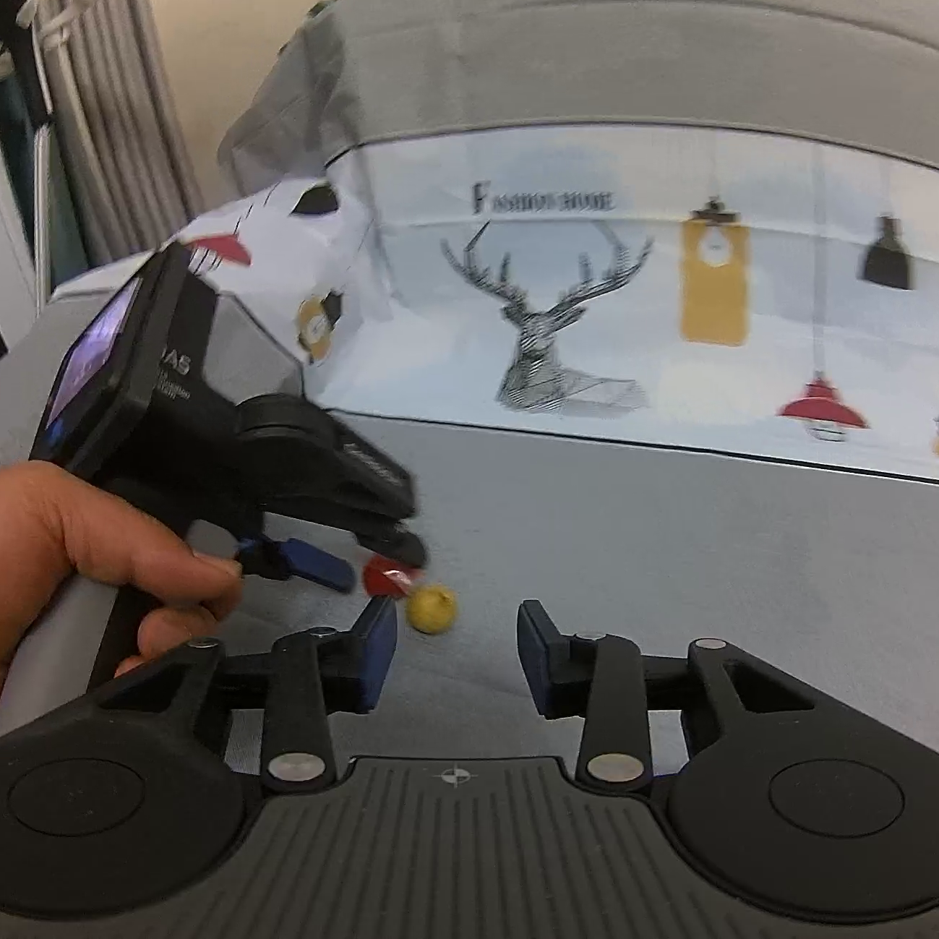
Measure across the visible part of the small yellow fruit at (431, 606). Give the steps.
Actual size: about 2.6 cm
Edges: (431, 585), (431, 634)
Size in the image = 634 - 585 = 49 px
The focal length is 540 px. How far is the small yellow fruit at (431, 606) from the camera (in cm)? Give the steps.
Depth = focal length * actual size / size in the image = 540 * 2.6 / 49 = 28.7 cm
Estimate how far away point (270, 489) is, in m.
0.210
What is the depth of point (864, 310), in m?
0.354
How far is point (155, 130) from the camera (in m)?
0.666
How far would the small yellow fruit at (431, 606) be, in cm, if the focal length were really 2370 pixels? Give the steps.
Depth = focal length * actual size / size in the image = 2370 * 2.6 / 49 = 125.8 cm
